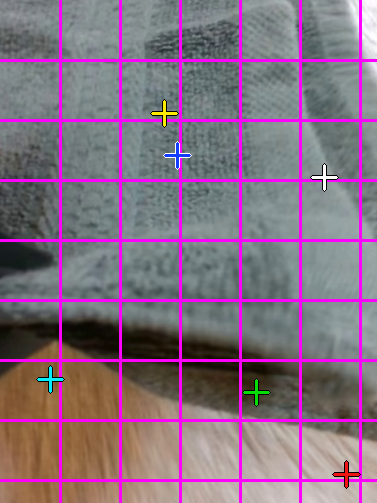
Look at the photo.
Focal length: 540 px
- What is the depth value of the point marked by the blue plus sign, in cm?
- 14.9 centimetres
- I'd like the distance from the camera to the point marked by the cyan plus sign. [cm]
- 12.4 centimetres
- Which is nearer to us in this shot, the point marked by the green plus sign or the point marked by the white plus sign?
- the point marked by the green plus sign
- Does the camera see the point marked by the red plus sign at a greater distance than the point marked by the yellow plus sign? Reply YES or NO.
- NO
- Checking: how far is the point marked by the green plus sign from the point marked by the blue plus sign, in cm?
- 6.9 centimetres
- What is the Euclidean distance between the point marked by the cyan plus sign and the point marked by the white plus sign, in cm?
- 8.5 centimetres
